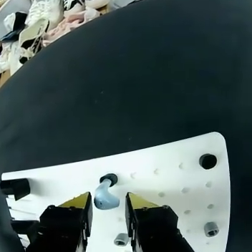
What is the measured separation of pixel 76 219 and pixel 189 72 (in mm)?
141

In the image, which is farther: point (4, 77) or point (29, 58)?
point (4, 77)

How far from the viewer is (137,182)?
118 mm

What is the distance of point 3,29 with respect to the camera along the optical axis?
56.4 cm

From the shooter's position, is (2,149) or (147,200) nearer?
(147,200)

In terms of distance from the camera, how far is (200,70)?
0.391 feet

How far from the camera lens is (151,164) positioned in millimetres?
116

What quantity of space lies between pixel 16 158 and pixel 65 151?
0.101 m

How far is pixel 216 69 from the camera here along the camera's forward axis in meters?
0.115

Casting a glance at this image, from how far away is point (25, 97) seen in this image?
0.593 feet

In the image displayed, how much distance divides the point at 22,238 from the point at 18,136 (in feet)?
0.583

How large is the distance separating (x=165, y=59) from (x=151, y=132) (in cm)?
7.0

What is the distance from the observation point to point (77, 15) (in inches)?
15.80

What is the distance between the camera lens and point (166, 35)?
13.1 cm

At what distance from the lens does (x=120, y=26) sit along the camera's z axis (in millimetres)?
147

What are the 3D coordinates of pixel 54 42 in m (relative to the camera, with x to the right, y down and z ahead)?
(-0.098, -0.123, 0.176)

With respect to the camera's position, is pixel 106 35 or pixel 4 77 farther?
pixel 4 77

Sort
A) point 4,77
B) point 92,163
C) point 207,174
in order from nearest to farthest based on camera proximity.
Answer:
point 207,174 < point 92,163 < point 4,77

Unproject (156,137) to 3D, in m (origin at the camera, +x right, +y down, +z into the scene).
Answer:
(0.026, 0.010, 0.125)

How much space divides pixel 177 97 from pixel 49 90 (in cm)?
14.5

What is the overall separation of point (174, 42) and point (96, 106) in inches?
4.01

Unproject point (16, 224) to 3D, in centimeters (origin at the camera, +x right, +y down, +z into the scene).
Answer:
(-14.2, 13.0, 12.9)

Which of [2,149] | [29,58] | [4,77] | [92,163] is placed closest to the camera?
[92,163]
